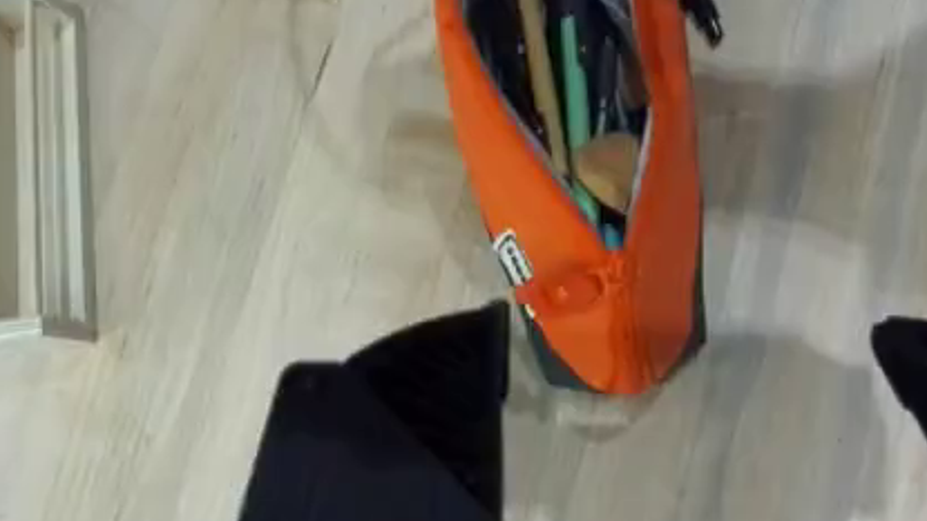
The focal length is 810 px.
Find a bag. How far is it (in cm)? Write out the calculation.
Location: (597, 262)
Endpoints: (456, 134), (695, 134)
Size in pixels = 695 − 456 = 239 px
Real size ≈ 9.6 cm
Distance from the camera = focal length × real size ÷ size in pixels = 810 × 9.6 ÷ 239 = 32.5 cm
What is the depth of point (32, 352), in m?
0.417
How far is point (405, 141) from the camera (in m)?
0.416
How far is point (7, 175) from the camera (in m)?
0.413
